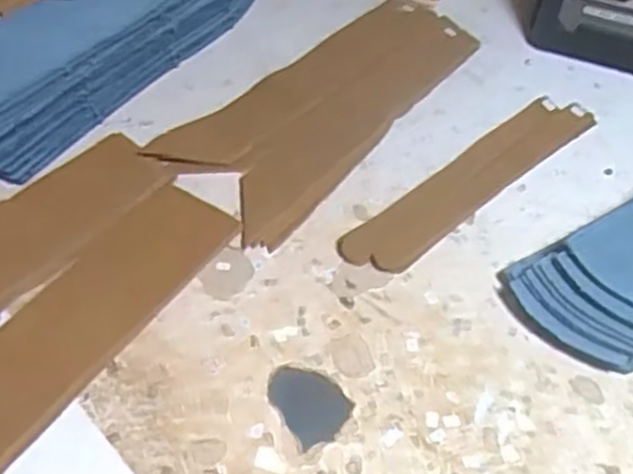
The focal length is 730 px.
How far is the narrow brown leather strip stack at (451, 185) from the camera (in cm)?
45.3
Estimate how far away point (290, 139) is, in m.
0.49
